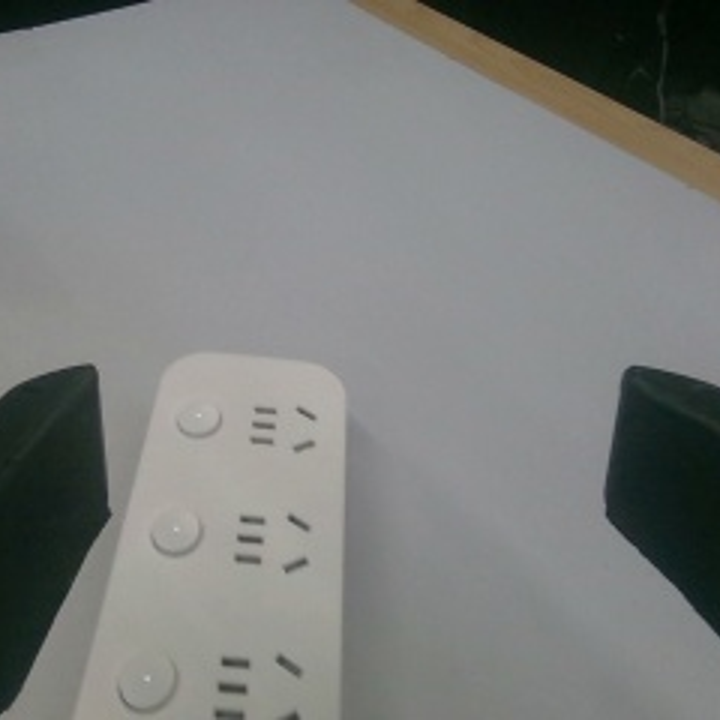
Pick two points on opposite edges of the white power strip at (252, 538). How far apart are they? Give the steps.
Real size: about 6.6 cm
Edge pixels: (121, 536), (340, 540)
Size in the image = sqrt((340 - 121)^2 + (540 - 536)^2) = 219 px
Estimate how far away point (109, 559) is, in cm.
22.3
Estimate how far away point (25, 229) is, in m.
0.332
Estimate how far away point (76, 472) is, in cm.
8.5
